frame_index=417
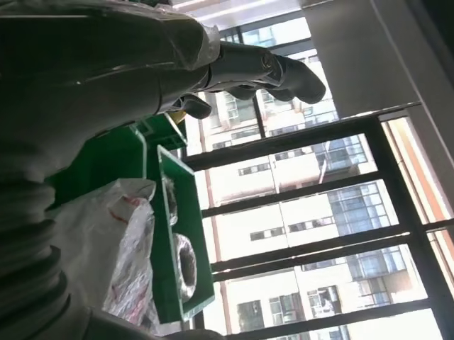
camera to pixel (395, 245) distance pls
around 1.51 m
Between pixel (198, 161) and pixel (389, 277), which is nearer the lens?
pixel (389, 277)
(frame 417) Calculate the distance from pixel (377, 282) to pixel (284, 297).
around 0.48 m
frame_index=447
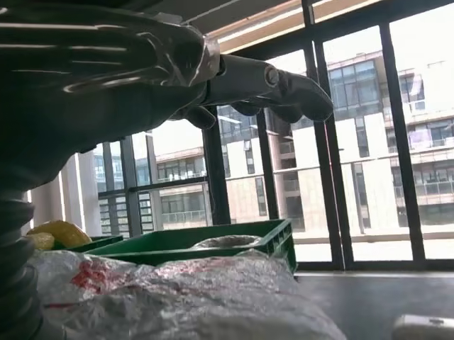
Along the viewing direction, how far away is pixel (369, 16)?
around 1.30 m
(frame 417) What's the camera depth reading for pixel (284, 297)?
around 1.61 m
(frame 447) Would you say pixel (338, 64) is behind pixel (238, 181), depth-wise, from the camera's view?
no
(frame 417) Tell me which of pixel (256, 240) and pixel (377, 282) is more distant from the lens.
pixel (256, 240)
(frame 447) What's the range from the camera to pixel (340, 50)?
around 1.40 m
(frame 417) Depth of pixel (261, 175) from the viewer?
around 1.88 m
